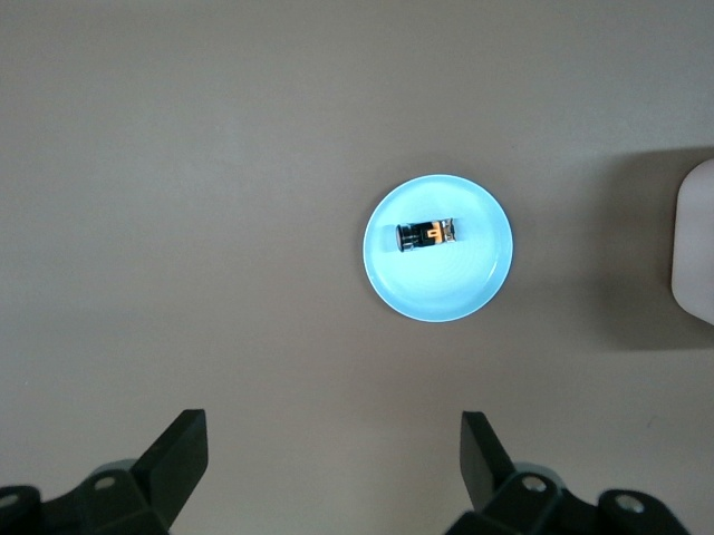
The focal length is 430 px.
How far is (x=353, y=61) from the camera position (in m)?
0.52

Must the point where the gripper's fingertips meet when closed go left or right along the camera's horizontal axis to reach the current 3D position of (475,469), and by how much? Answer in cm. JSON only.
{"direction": "right", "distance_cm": 4.5}

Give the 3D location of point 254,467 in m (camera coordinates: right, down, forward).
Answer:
(-0.153, 0.284, 0.624)

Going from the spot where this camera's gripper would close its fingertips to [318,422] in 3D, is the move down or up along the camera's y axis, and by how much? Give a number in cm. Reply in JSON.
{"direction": "down", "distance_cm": 15.0}

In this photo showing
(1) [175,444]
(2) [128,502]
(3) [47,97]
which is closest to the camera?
(2) [128,502]

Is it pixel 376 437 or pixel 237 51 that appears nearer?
pixel 237 51

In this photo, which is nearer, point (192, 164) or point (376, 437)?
point (192, 164)

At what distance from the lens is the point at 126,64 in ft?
1.75

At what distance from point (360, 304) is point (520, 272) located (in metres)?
0.21

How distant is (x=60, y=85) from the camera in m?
0.54

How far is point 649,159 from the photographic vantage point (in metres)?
0.53

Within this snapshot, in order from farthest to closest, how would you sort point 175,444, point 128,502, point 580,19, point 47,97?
point 47,97 → point 580,19 → point 175,444 → point 128,502

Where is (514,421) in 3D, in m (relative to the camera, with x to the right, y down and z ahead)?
(0.213, 0.207, 0.595)

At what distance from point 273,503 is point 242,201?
1.444 feet

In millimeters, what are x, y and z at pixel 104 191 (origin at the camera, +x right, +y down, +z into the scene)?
(-336, -107, 563)

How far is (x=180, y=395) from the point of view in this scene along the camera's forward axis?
0.61 meters

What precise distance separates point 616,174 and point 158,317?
62.4cm

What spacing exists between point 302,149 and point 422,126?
15.1 centimetres

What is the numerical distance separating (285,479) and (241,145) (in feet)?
1.55

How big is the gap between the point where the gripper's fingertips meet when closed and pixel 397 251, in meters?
0.41

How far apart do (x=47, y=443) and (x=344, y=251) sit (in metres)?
0.53

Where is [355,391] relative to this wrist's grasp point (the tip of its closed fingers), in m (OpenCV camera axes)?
(0.003, 0.103, 0.433)

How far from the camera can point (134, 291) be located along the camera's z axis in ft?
1.92

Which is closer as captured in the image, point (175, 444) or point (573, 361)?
point (175, 444)

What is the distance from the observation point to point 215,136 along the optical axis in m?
0.55

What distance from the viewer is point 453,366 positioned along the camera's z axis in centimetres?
58.5

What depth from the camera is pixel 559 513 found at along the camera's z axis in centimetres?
9.7
